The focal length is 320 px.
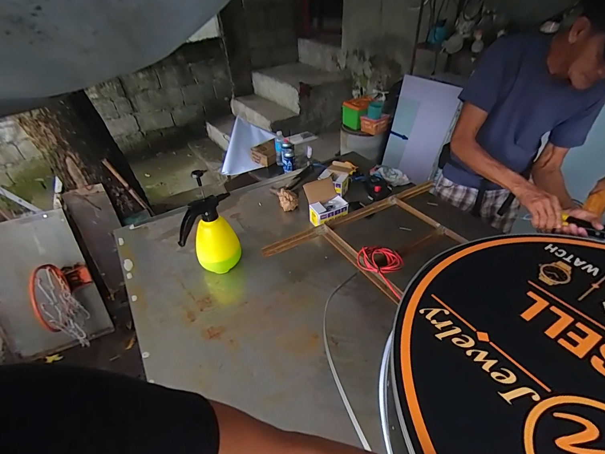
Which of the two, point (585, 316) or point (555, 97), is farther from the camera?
point (555, 97)

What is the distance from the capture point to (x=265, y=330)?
2.879 feet

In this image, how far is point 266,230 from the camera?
1.283 m

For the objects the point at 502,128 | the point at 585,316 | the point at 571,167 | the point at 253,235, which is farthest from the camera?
the point at 571,167

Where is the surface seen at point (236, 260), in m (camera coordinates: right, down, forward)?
(-0.224, 0.113, 1.070)

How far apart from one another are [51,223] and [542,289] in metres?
2.174

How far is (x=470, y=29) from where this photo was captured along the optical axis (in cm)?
198.0

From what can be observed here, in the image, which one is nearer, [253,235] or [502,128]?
[502,128]

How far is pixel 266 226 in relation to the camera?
1302 mm

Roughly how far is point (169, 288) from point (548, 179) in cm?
137.7

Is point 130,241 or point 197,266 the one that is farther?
point 130,241

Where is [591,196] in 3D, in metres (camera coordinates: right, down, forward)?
(1.210, -0.126, 1.325)

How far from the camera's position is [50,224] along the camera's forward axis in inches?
67.82

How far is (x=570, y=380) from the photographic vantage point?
0.585 metres

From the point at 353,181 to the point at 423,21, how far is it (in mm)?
1495

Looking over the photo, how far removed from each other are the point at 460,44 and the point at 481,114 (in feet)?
4.414

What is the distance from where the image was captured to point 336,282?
997 mm

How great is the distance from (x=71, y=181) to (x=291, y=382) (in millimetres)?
1838

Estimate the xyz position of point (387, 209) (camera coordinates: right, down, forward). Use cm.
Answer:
(33.2, -6.7, 123.5)

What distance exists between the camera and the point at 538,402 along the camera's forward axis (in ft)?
1.827

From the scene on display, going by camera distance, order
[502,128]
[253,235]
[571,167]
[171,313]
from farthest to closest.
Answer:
1. [571,167]
2. [253,235]
3. [502,128]
4. [171,313]

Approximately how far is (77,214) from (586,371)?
87.96 inches

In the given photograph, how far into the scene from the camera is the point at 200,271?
1.086m
